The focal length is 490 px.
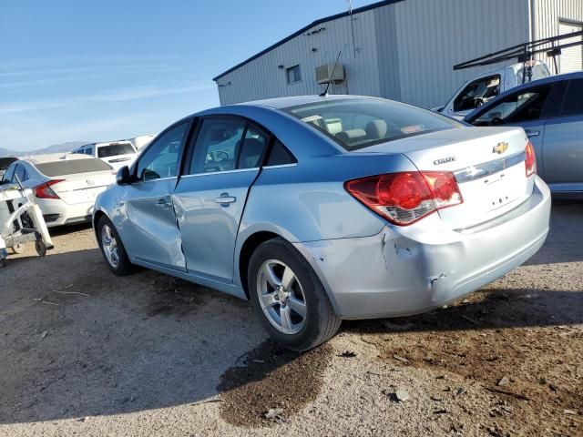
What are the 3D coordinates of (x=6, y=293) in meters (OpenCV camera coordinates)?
(-3.20, 0.85, 5.52)

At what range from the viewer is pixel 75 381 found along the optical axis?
3236 mm

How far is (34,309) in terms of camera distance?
484cm

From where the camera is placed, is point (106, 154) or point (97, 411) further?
point (106, 154)

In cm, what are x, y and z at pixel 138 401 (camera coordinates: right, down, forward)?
(-89, 108, 288)

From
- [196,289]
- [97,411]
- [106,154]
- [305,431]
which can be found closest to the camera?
[305,431]

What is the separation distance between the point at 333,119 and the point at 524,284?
2.00 meters

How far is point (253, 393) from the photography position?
277 cm

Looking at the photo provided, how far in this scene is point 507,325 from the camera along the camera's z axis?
3166mm

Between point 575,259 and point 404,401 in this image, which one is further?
point 575,259

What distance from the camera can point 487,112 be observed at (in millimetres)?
6770

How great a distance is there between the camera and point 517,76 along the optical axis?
10.0 meters

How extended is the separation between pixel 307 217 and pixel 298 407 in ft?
3.36

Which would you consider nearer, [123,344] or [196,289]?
[123,344]

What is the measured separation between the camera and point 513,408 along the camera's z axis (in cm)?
232

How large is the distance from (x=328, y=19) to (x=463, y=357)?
2118 cm

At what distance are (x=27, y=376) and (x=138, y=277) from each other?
6.72 feet

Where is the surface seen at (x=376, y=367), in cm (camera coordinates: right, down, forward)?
(50, 87, 287)

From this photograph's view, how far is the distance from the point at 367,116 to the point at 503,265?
1.34 metres

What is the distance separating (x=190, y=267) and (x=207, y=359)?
0.89m

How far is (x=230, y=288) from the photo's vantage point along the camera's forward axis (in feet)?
11.6

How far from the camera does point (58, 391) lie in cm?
313

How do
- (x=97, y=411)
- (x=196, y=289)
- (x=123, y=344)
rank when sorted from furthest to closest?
(x=196, y=289) → (x=123, y=344) → (x=97, y=411)
